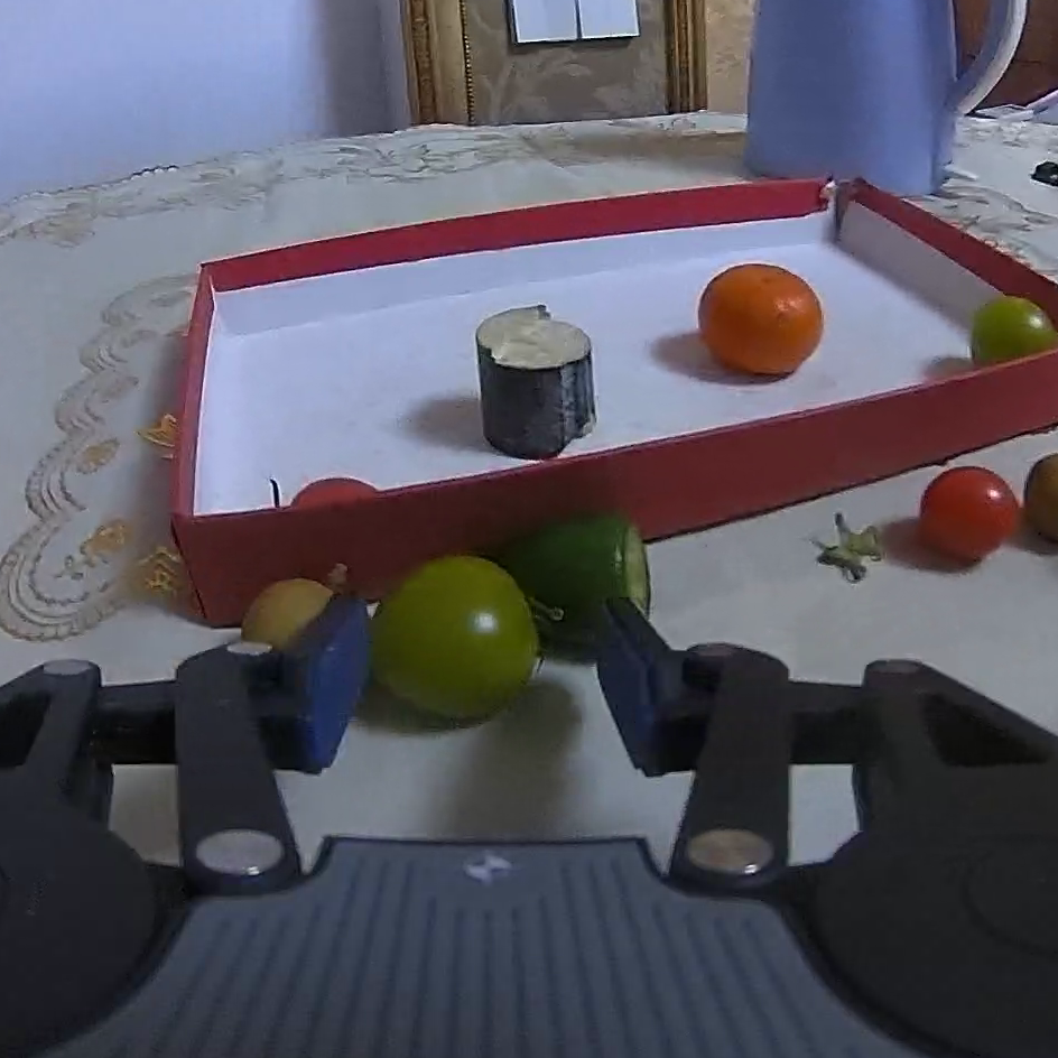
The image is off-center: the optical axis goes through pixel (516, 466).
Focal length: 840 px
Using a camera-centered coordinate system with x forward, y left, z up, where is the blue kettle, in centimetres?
46.9, -23.6, 20.6

